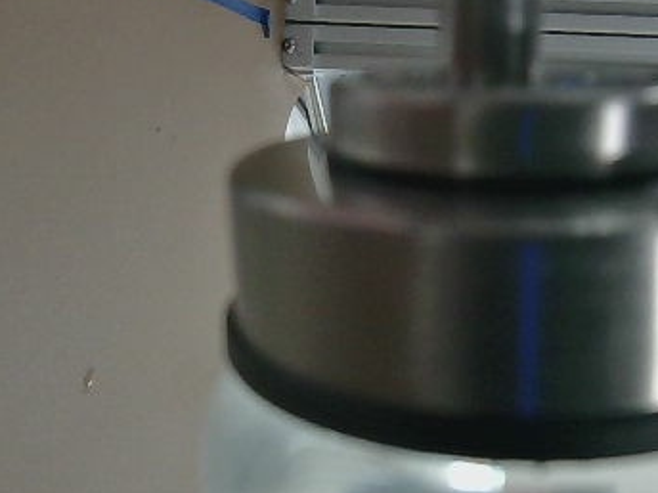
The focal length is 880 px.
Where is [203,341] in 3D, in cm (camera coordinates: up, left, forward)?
(-5.5, 7.2, 51.4)

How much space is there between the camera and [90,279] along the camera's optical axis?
0.376 m

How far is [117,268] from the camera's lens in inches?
15.78

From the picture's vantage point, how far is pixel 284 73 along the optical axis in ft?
2.038

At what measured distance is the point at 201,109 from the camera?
0.487m

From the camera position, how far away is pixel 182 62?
0.456 meters

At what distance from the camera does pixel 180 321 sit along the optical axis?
0.476 metres

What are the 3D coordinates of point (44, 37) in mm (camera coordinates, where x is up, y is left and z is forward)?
(76, 102, 332)

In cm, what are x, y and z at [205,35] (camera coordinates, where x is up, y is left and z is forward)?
(11.3, 6.6, 48.6)

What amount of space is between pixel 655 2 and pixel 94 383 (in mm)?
408

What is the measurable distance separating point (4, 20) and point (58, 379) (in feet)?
0.450

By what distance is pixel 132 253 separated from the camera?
415mm

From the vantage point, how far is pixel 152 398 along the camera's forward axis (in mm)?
446

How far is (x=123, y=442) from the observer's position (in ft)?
1.367

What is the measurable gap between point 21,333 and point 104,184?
82 millimetres
